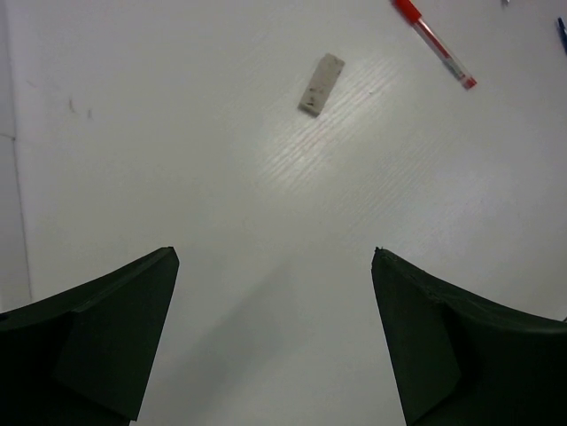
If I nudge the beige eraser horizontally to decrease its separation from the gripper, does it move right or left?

Left

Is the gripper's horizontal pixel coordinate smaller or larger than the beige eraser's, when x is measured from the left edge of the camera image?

Smaller

